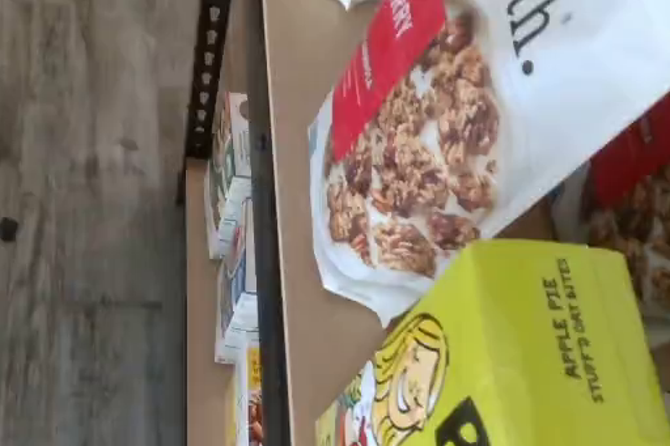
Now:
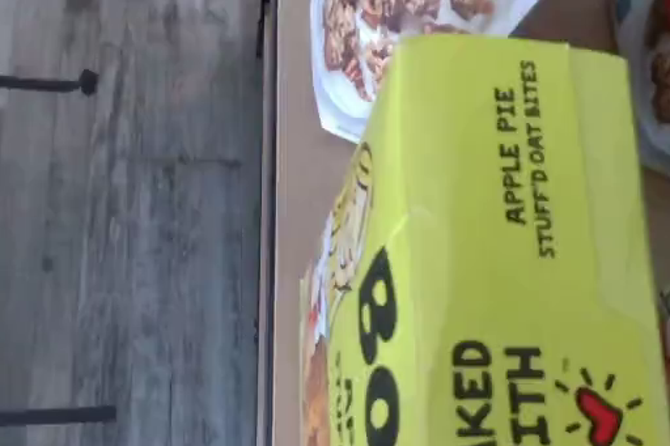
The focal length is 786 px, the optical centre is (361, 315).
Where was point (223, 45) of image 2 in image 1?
[143, 194]
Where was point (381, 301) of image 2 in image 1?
[471, 439]
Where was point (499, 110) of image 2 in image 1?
[548, 294]
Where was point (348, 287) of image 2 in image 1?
[417, 428]
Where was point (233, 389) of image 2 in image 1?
out of view
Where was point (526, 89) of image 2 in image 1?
[564, 279]
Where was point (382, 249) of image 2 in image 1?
[468, 398]
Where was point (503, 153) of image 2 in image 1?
[555, 326]
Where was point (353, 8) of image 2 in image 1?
[363, 196]
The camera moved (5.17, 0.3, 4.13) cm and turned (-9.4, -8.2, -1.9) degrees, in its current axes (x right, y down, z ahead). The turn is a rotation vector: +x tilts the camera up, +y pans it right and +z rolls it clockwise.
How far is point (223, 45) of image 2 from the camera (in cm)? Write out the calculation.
Match in image 1: (143, 194)
Lens distortion: small
Corrected for the turn = (143, 194) rotated by (9.4, 8.2, 1.9) degrees = (261, 57)
Parallax in x = 261 - 223 = 38 px
Pixels from centre = 261 - 361 = -100 px
Depth = (focal length * move right - pixels from centre * move ahead) / parallax = (786 * 5.17 - (-100) * 4.13) / 38 = (4063.62 - (-413)) / 38 = 4476.62 / 38 = 117.8 cm
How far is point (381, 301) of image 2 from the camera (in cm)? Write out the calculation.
Match in image 1: (471, 439)
Lens distortion: small
Corrected for the turn = (471, 439) rotated by (9.4, 8.2, 1.9) degrees = (585, 316)
Parallax in x = 585 - 381 = 204 px
Pixels from centre = 585 - 361 = 224 px
Depth = (focal length * move right - pixels from centre * move ahead) / parallax = (786 * 5.17 - 224 * 4.13) / 204 = (4063.62 - 925.12) / 204 = 3138.5 / 204 = 15.4 cm
